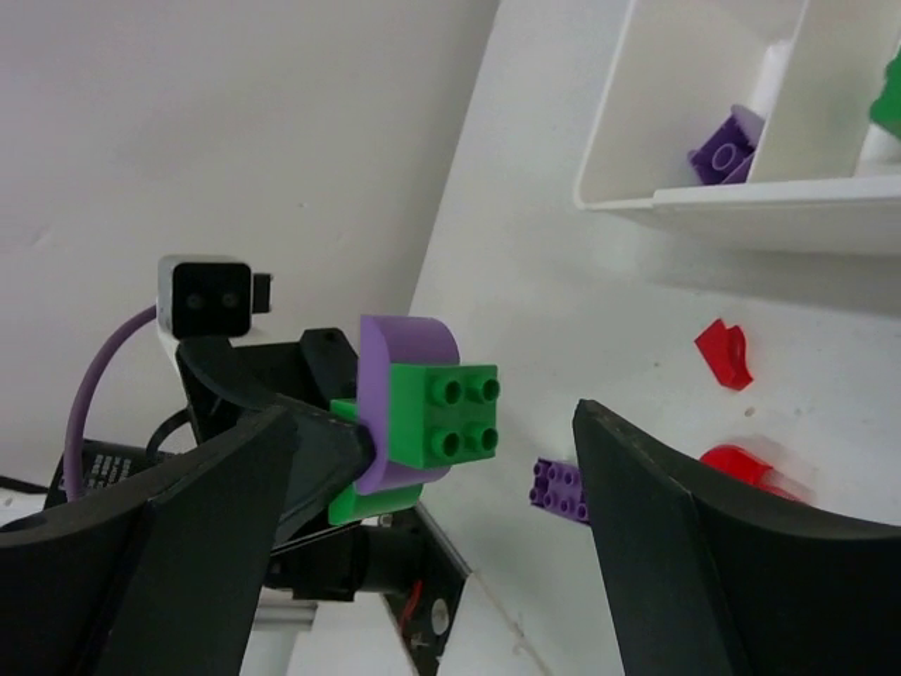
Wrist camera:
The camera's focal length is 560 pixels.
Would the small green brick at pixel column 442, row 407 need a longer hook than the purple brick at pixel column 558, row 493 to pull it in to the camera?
No.
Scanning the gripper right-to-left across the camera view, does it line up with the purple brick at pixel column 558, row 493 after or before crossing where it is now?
Before.
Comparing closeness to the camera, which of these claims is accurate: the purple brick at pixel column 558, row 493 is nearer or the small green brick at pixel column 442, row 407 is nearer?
The small green brick is nearer.
